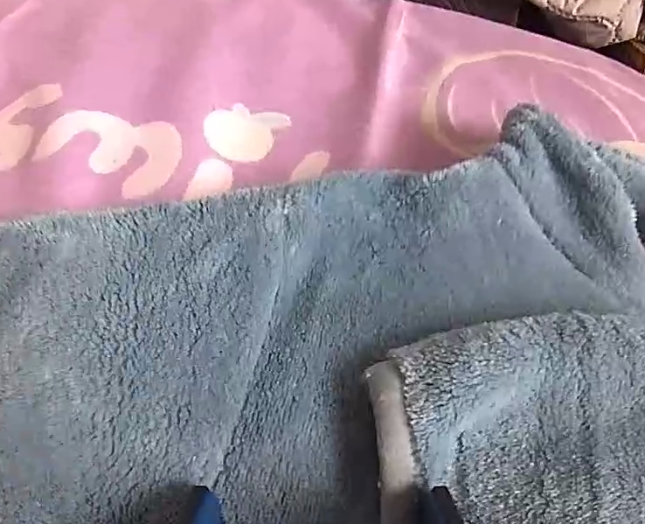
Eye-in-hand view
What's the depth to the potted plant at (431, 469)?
Not in view
Which is nearest the camera out of the spot at pixel (145, 96) and the spot at pixel (90, 386)?
The spot at pixel (90, 386)
At which pixel can you see a pink blanket, and how far away, in millimetres?
(165, 59), 260 mm
How far from the spot at pixel (502, 241) is the spot at pixel (43, 125)?
Around 193 mm
Give the pixel coordinates of a blue fleece.
(113, 357)
